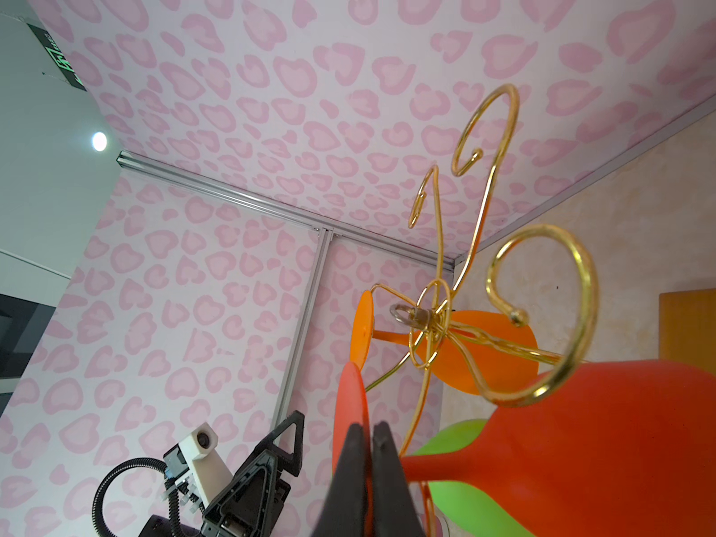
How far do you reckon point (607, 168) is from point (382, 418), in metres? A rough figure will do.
0.70 metres.
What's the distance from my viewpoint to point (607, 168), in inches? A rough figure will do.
19 inches.
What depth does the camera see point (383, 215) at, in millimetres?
800 millimetres.
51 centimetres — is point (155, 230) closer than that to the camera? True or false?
False.
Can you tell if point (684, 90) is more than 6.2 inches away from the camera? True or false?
True.
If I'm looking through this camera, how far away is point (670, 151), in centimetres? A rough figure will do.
38 centimetres.
